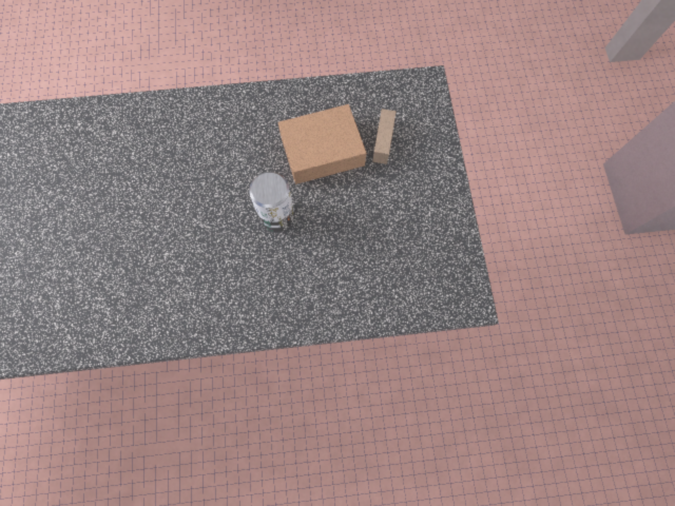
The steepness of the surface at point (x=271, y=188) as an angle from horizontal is 0°.
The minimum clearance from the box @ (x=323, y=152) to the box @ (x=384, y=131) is 2 cm.
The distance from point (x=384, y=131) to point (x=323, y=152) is 13 cm.
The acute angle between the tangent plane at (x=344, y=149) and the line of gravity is 90°.
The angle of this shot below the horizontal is 72°.
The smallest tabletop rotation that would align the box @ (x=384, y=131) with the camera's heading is 9°.
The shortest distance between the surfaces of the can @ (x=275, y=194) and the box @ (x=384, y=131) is 18 cm.
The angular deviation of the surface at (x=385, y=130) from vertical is 90°.
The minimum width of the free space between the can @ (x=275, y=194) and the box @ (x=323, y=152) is 4 cm.
